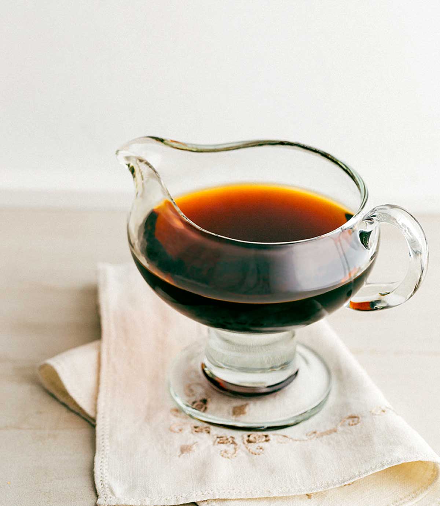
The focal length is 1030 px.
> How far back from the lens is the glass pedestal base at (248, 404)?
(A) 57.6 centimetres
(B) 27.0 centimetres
(A) 57.6 centimetres
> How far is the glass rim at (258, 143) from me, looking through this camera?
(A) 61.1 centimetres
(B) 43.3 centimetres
(A) 61.1 centimetres
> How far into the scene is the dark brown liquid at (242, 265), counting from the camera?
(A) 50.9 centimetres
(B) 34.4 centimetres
(A) 50.9 centimetres
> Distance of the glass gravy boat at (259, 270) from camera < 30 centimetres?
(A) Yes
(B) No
(B) No
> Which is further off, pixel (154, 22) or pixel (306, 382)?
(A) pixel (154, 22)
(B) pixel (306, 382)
(A) pixel (154, 22)
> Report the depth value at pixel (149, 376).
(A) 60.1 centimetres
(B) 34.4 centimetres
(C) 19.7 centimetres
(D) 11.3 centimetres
(A) 60.1 centimetres
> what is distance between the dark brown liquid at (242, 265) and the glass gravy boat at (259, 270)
0.9 centimetres
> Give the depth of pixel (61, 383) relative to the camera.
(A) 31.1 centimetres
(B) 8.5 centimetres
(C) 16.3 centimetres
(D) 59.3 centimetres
(D) 59.3 centimetres
